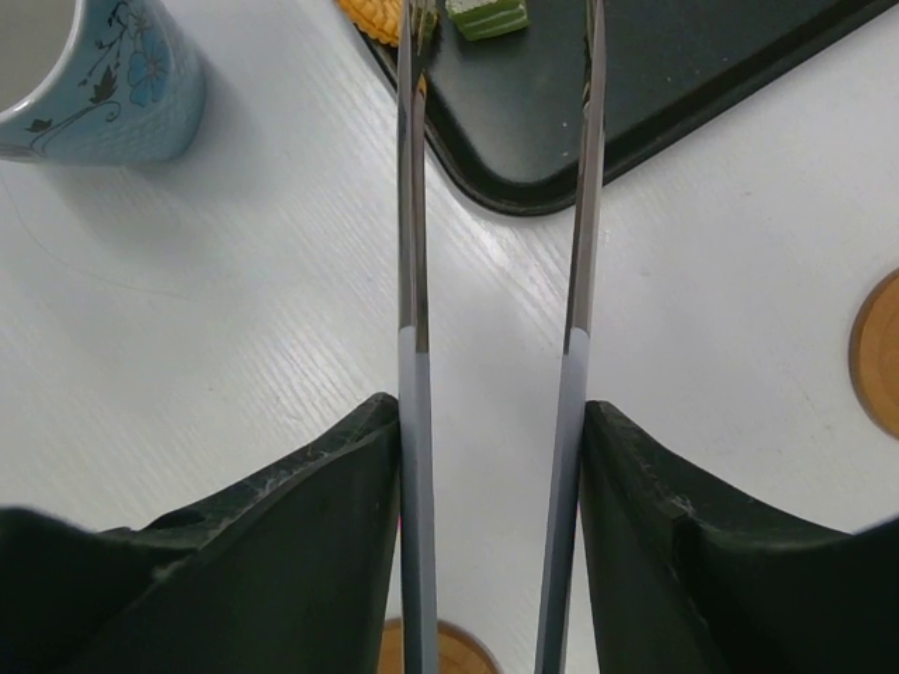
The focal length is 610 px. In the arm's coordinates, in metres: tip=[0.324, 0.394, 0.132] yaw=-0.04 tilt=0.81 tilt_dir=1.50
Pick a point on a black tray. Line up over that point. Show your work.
Black tray: at (697, 49)
Going straight down, the gripper lands at: (486, 358)
Offset right in the image: about 0.090 m
Offset up in the image: about 0.135 m
Image right, in the arm's axes = (cos(yaw), sin(yaw)) = (cos(-0.04), sin(-0.04)) = (0.999, -0.040)
Image up, in the arm's axes = (-sin(yaw), cos(yaw)) = (0.040, 0.999)
Move = offset right * image right + offset up * image up = 0.090 * (0.999, -0.040) + 0.135 * (0.040, 0.999) = (0.095, 0.131) m
Target = tip + move = (0.324, 0.394) + (0.095, 0.131) = (0.419, 0.525) m
Distance to move = sqrt(0.095^2 + 0.131^2) = 0.162 m
Lined up before the move (within 0.02 m)? 0.162 >= 0.02, so no
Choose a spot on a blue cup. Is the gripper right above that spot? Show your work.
Blue cup: at (56, 80)
Going straight down, the gripper lands at: (486, 358)
Offset right in the image: about -0.114 m
Offset up in the image: about 0.083 m
Image right, in the arm's axes = (cos(yaw), sin(yaw)) = (cos(-0.04), sin(-0.04)) = (0.999, -0.040)
Image up, in the arm's axes = (-sin(yaw), cos(yaw)) = (0.040, 0.999)
Move = offset right * image right + offset up * image up = -0.114 * (0.999, -0.040) + 0.083 * (0.040, 0.999) = (-0.111, 0.087) m
Target = tip + move = (0.324, 0.394) + (-0.111, 0.087) = (0.213, 0.481) m
Distance to move = sqrt((-0.111)^2 + 0.087^2) = 0.141 m
Lined up (within 0.02 m)? 0.141 >= 0.02, so no
